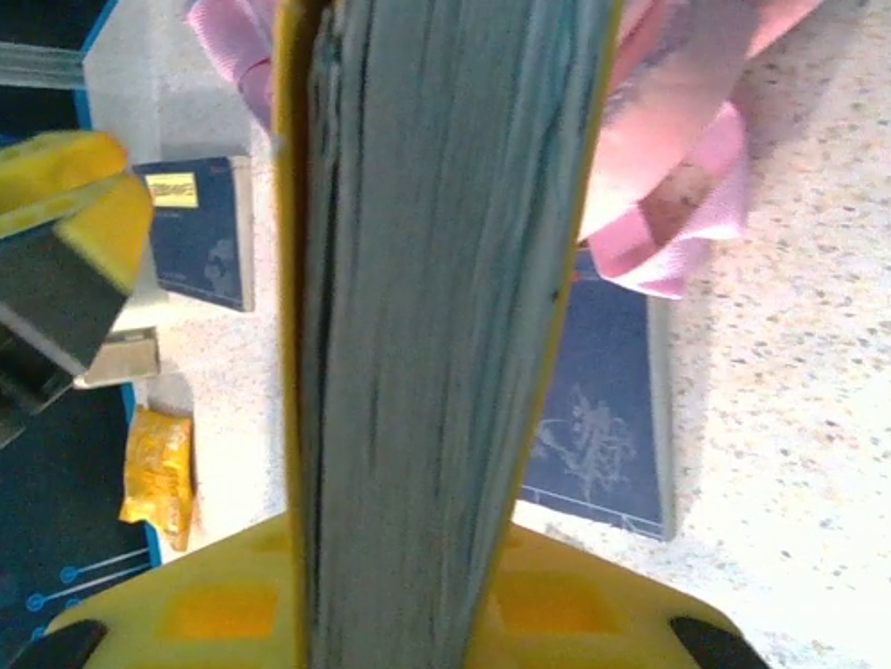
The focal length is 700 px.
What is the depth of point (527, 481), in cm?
35.9
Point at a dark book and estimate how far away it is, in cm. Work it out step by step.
Position in the image: (201, 225)
Opposite edges: (192, 161), (198, 299)
Size in pixels = √((198 - 192)² + (299 - 161)²) = 138 px
Real size ≈ 12.6 cm
Distance = focal length · real size / size in pixels = 700 · 12.6 / 138 = 63.9 cm
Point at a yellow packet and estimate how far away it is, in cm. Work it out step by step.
Position in the image: (158, 454)
Opposite edges: (156, 528), (165, 415)
Size in pixels = √((165 - 156)² + (528 - 415)²) = 113 px
Real size ≈ 11.2 cm
Distance = focal length · real size / size in pixels = 700 · 11.2 / 113 = 69.4 cm
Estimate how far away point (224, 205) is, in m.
0.589
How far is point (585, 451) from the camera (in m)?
0.328
